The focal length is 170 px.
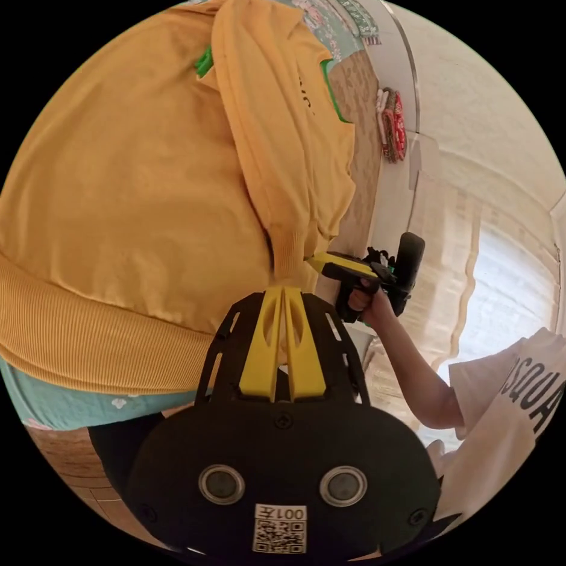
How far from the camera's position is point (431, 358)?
2.418ft

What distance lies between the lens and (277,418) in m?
0.045

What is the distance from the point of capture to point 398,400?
0.800 metres

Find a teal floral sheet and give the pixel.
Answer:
(73, 399)

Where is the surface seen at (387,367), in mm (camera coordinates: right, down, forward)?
(671, 533, 872)

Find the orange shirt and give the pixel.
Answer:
[128, 194]

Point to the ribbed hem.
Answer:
(85, 333)

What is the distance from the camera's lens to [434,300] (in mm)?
767

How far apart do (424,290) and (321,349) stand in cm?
110.2

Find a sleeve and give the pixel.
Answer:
(266, 134)

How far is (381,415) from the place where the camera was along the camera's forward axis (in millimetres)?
43

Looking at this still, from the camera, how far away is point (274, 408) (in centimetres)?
4.8

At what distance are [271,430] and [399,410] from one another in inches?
54.05

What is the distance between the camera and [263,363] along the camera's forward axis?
0.070 metres

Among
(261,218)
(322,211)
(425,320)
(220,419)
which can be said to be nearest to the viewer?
(220,419)

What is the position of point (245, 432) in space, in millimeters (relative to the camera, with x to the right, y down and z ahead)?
(-13, 47, 40)

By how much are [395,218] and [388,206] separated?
91 mm

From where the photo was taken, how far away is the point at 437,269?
2.536 feet

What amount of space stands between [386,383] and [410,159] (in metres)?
1.598

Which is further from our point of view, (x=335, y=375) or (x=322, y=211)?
(x=322, y=211)

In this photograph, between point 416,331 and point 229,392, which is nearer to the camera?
point 229,392
